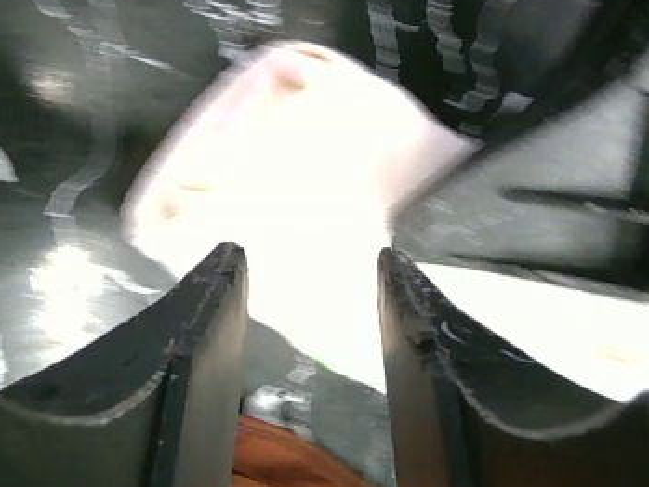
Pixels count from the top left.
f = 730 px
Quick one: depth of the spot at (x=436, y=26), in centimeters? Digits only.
24.7
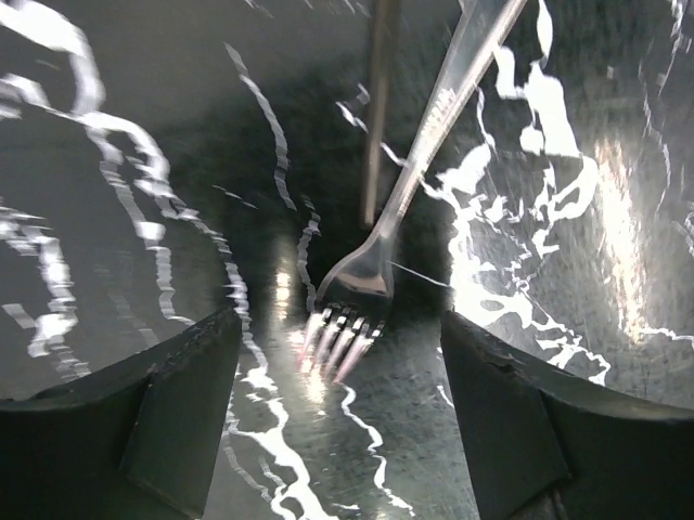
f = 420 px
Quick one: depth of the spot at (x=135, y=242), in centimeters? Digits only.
15.2
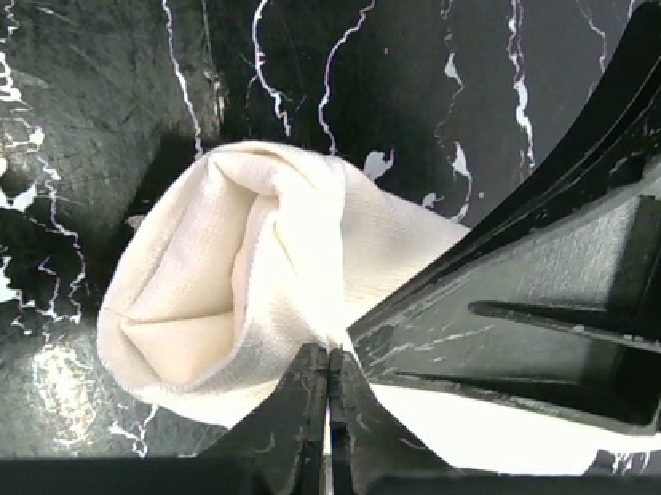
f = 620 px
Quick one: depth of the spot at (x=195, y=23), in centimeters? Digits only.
16.8
